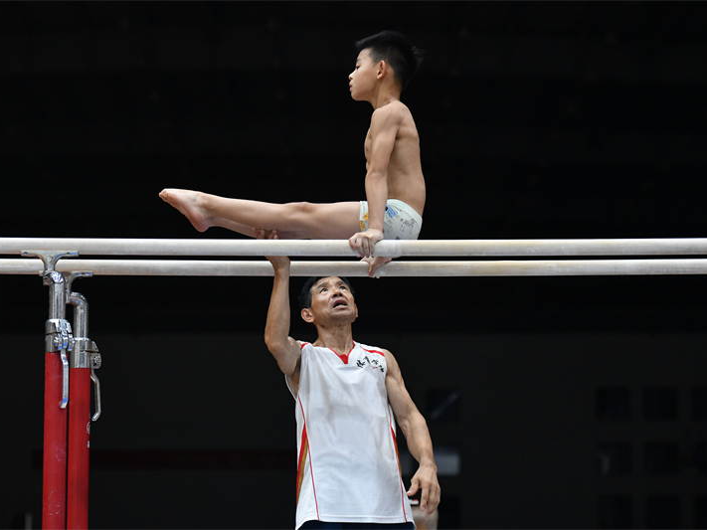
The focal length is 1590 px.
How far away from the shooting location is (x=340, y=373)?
6906mm

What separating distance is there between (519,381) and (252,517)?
196 inches

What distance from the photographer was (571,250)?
20.8 feet

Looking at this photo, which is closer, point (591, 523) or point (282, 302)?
point (282, 302)

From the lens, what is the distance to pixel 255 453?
86.9ft

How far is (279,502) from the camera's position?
26.2m

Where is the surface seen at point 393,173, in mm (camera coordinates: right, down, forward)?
(177, -406, 7049)

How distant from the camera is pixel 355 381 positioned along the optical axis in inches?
271

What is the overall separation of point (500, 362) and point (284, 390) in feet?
12.0

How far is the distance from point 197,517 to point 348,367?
64.0 ft

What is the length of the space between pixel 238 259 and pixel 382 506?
11611 millimetres

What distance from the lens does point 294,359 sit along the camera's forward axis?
693 cm

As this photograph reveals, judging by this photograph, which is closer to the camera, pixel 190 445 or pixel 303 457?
pixel 303 457

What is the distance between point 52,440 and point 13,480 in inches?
805

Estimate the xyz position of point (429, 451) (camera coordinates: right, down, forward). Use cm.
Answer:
(32, 80, 680)

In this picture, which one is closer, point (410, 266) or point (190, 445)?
point (410, 266)

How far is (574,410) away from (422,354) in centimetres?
271

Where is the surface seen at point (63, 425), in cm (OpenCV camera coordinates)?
(-115, 63, 625)

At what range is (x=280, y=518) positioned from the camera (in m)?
26.1

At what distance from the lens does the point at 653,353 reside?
26.6 metres

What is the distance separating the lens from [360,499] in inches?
256
